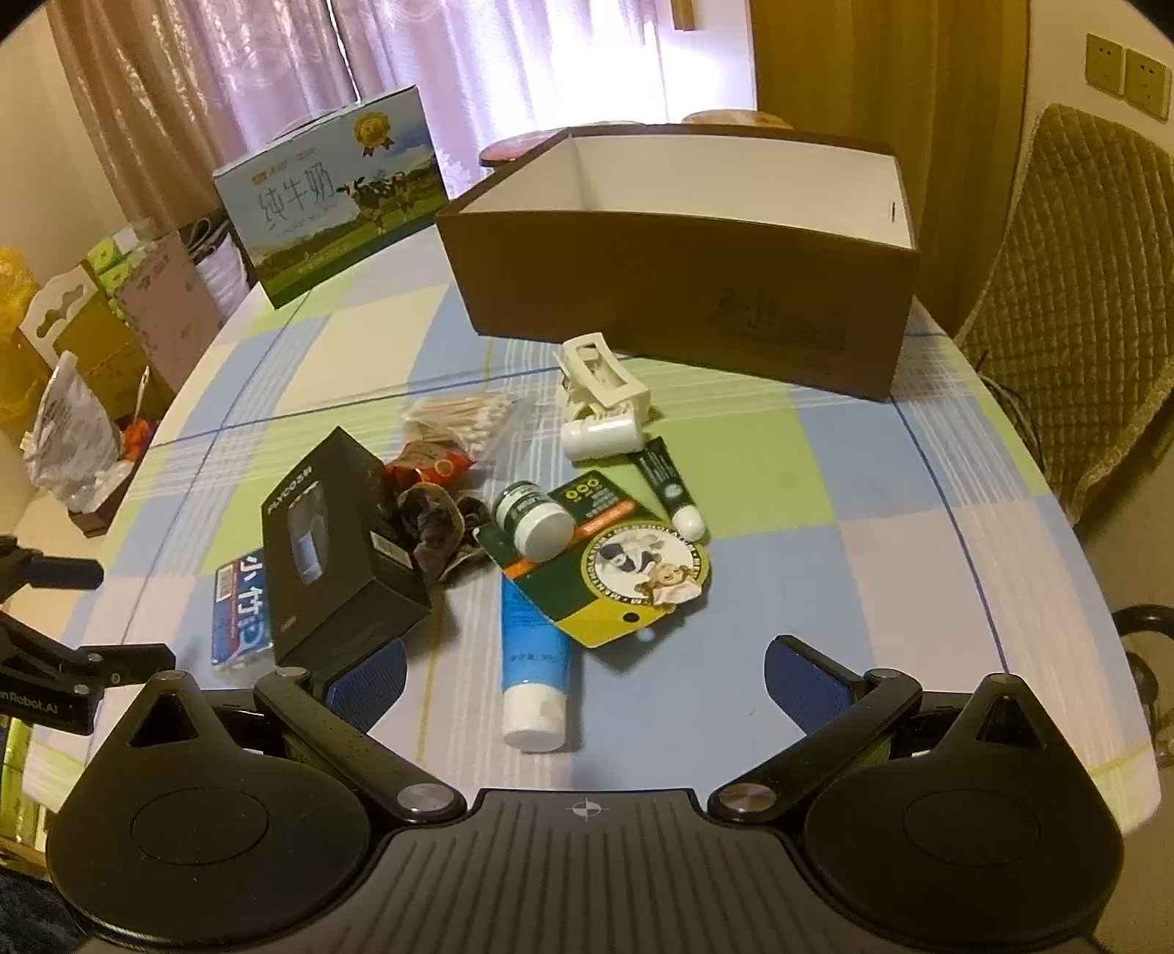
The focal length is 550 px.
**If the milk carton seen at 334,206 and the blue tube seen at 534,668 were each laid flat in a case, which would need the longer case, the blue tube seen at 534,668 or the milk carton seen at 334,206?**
The milk carton

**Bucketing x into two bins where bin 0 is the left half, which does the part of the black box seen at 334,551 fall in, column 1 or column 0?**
Column 0

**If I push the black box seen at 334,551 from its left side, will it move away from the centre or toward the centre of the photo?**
Toward the centre

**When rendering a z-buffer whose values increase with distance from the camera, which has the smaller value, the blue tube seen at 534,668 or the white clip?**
The blue tube

